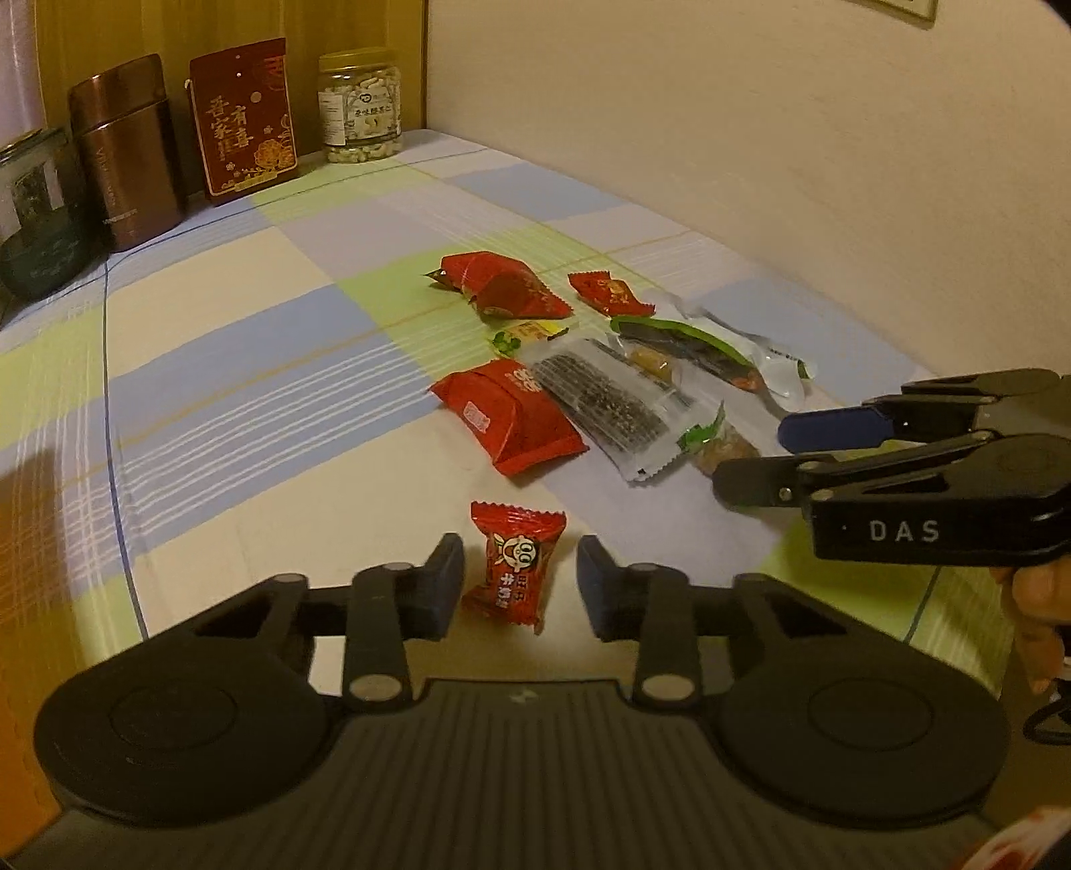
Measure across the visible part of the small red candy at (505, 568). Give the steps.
Physical span ≈ 3.7 cm
Edges: (495, 615), (520, 507)
Span in pixels = √((520 - 495)² + (615 - 507)²) = 111 px
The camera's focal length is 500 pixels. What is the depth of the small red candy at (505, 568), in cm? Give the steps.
Distance = focal length · physical span / span in pixels = 500 · 3.7 / 111 = 16.7 cm
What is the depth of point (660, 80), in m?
0.358
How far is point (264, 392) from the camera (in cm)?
23.6
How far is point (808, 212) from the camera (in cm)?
32.3
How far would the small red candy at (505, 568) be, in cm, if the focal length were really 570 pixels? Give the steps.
Distance = focal length · physical span / span in pixels = 570 · 3.7 / 111 = 19.0 cm
